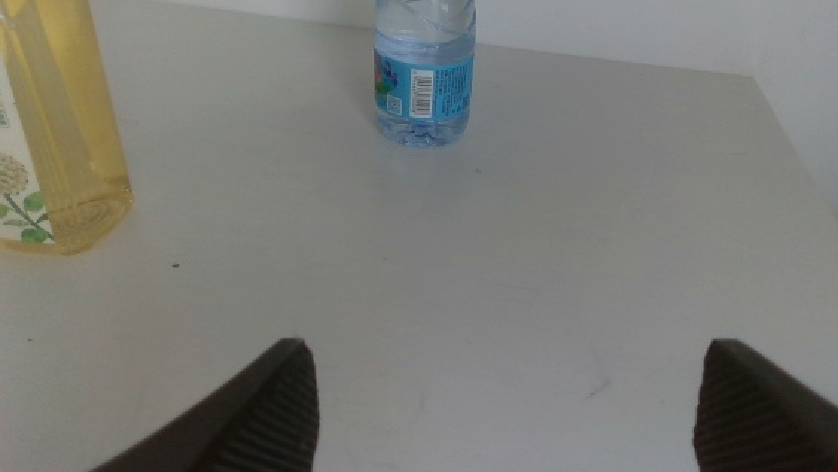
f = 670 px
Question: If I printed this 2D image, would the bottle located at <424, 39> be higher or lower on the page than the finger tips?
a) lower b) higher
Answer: b

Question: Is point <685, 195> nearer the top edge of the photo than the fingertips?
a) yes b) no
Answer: a

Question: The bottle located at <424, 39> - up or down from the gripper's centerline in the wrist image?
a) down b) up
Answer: b

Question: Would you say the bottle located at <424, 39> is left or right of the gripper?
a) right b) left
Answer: b

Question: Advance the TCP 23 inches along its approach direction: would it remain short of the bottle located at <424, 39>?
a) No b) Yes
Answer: a

